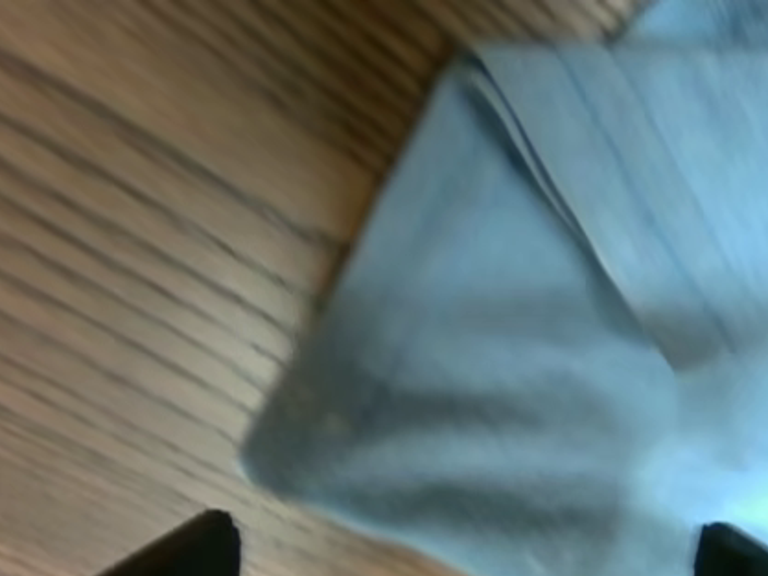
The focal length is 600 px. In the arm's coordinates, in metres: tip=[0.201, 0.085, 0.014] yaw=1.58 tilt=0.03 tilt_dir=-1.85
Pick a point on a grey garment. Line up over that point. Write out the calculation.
Grey garment: pixel (691, 319)
Where the gripper would land: (469, 443)
Error right in the image ~ 0.039 m
Error up in the image ~ 0.029 m
Image right, in the arm's axes = (cos(yaw), sin(yaw)) = (cos(1.58), sin(1.58)) = (-0.009, 1.000)
Image up, in the arm's axes = (-sin(yaw), cos(yaw)) = (-1.000, -0.009)
Move = error right * image right + error up * image up = 0.039 * (-0.009, 1.000) + 0.029 * (-1.000, -0.009) = (-0.029, 0.039) m
Goal = tip + move = (0.201, 0.085) + (-0.029, 0.039) = (0.172, 0.124) m
Distance to move = sqrt((-0.029)**2 + 0.039**2) = 0.049 m
Lined up before moving (within 0.02 m)? 0.049 >= 0.02, so no
